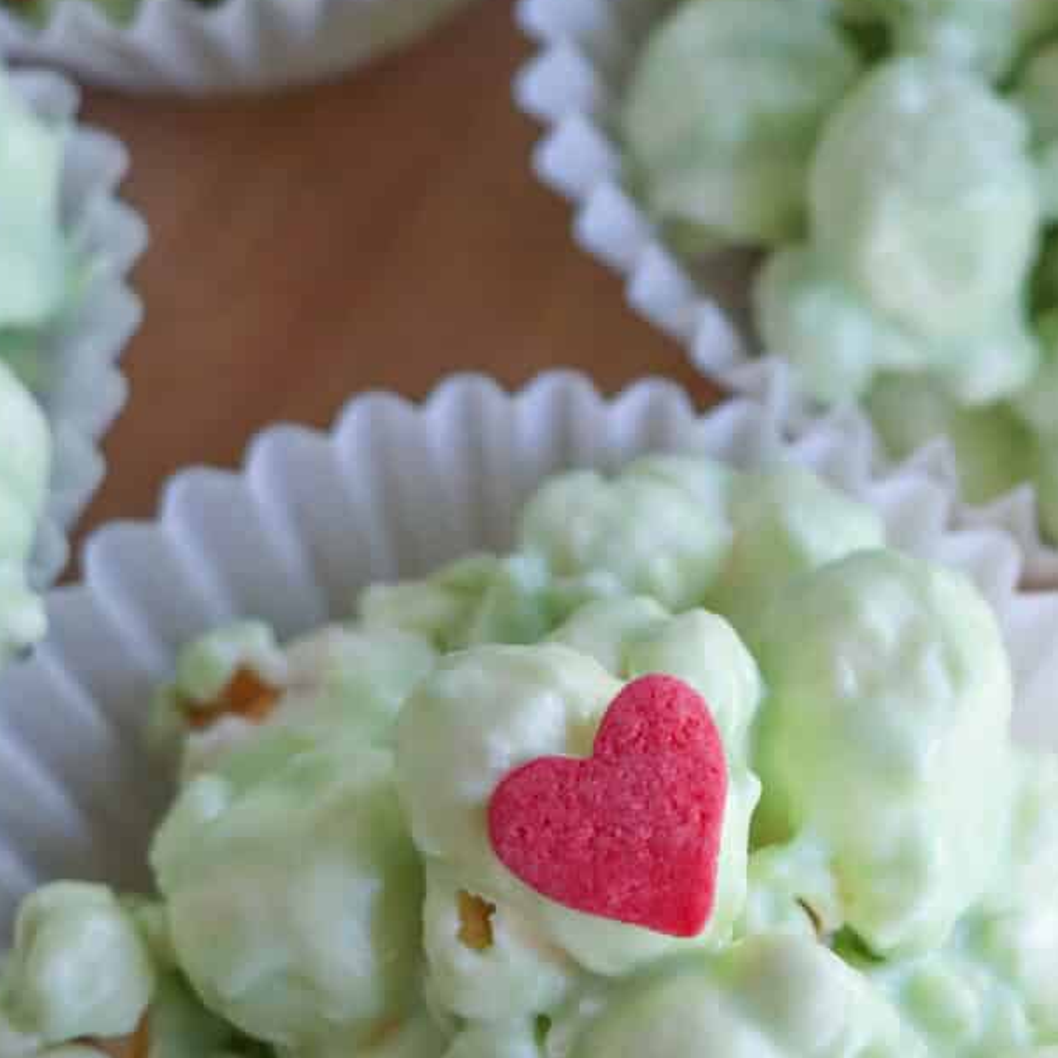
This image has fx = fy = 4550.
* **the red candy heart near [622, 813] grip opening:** 1.0 cm.
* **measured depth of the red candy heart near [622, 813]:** 19.6 cm.
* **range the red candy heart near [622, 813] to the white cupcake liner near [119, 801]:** 5.3 cm.
